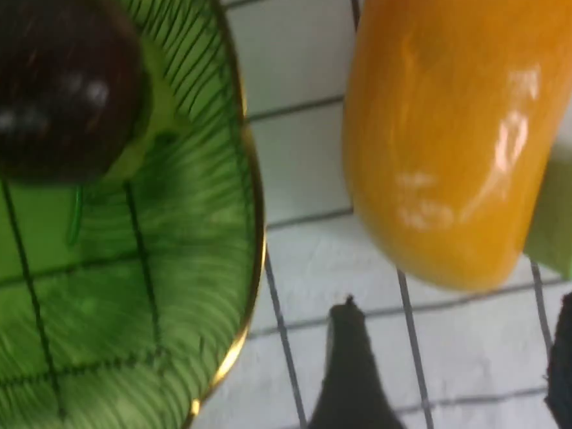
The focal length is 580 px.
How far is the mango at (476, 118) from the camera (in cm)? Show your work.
Actual size ≈ 6.3 cm
Endpoints: (347, 94), (557, 134)
Size in pixels = √((557 − 347)² + (134 − 94)²) = 214 px
Distance from the camera = focal length × actual size / size in pixels = 580 × 6.3 / 214 = 17.1 cm
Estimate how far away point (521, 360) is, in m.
0.229
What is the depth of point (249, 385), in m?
0.243
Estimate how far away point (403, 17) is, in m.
0.171
